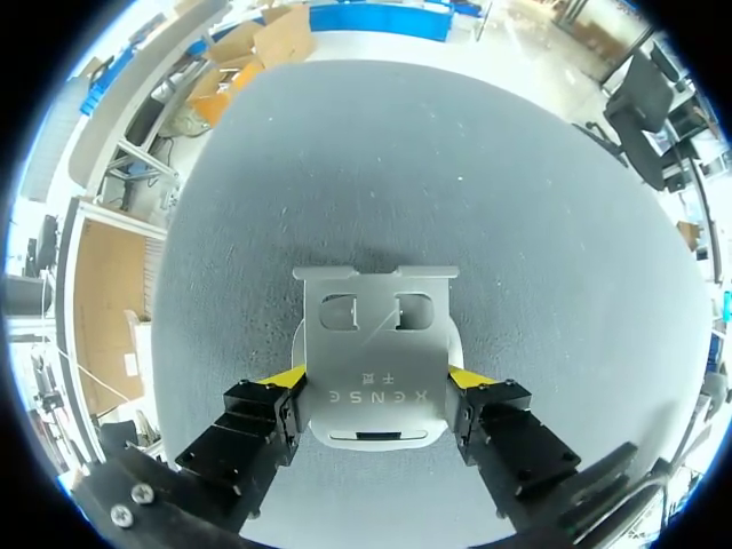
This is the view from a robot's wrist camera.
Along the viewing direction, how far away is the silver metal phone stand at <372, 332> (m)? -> It's about 0.10 m away.
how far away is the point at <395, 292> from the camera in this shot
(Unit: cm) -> I'd estimate 10 cm.
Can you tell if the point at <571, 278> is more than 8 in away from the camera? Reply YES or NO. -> NO
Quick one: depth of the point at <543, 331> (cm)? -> 12 cm or so.
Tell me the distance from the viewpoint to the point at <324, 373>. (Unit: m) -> I'd say 0.10 m.
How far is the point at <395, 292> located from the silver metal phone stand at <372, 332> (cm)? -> I get 2 cm.
